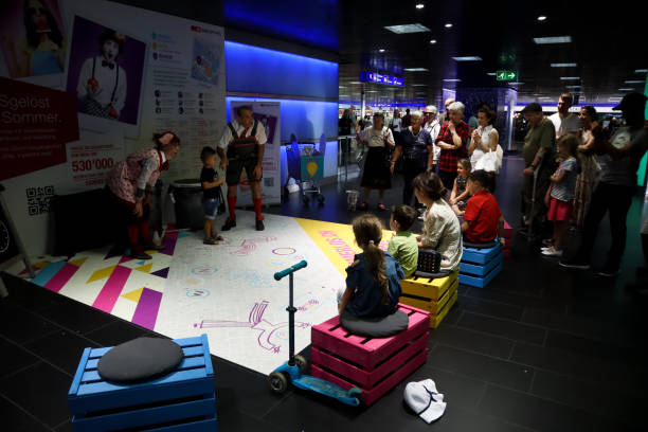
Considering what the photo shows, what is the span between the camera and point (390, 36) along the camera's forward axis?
26.2ft

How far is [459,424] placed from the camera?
93.6 inches

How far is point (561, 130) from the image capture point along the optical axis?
6.83 m

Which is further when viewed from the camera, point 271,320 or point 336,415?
point 271,320

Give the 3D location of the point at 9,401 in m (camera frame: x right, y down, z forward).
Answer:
(-1.88, 1.11, 2.57)

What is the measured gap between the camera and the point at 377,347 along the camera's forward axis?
2.43 metres

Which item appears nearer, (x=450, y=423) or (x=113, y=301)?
(x=450, y=423)

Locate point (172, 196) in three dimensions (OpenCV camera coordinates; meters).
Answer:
(-2.03, -0.26, 5.75)

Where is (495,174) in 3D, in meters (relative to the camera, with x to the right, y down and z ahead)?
(2.11, -0.52, 5.30)

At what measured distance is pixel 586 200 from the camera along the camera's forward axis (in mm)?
5594

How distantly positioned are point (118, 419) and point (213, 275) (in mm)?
2621

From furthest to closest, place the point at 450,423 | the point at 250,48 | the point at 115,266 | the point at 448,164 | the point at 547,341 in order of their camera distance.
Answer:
1. the point at 250,48
2. the point at 448,164
3. the point at 115,266
4. the point at 547,341
5. the point at 450,423

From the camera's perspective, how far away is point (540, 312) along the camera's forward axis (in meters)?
3.78

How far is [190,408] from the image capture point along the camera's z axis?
2031 millimetres

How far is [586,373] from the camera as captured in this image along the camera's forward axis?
9.43 ft

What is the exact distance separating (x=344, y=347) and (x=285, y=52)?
755cm

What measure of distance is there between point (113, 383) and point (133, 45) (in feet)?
16.7

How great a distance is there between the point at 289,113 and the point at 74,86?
4.79m

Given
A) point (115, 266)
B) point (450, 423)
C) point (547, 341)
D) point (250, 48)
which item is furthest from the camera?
point (250, 48)

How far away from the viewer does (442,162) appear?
21.1 feet

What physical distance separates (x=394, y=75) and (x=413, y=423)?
43.8 feet

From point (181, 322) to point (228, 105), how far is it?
4976 millimetres

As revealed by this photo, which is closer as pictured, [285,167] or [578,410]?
[578,410]
